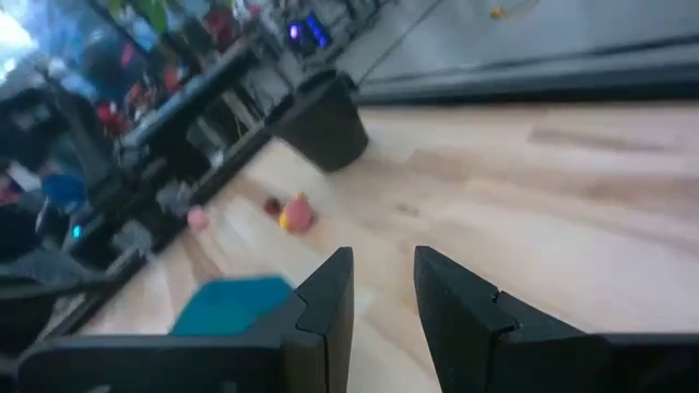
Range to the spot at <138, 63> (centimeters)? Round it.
91 cm
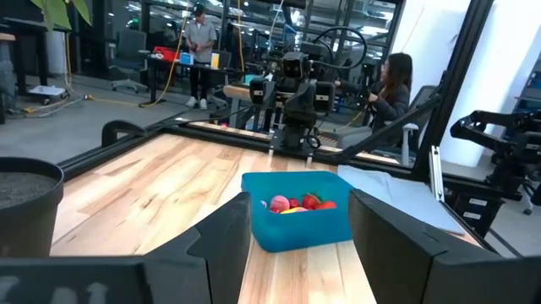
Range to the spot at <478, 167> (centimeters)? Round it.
366 cm
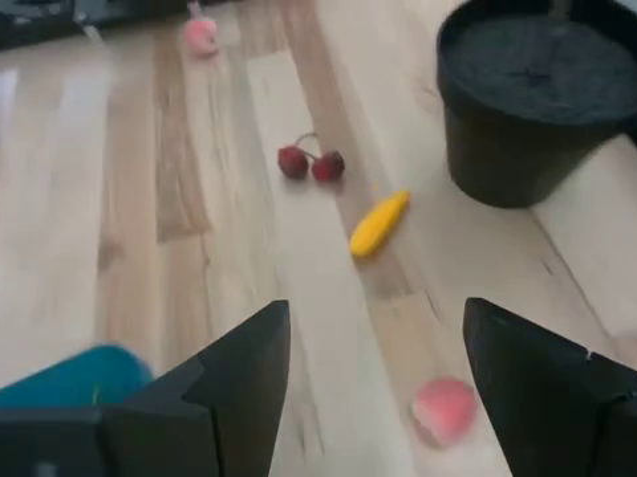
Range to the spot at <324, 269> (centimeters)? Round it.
29 cm
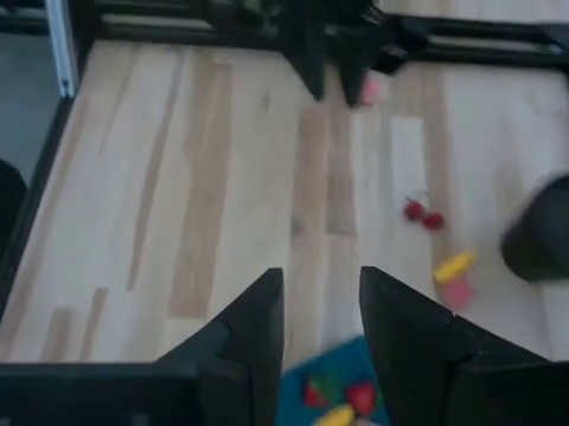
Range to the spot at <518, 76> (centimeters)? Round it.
58 cm
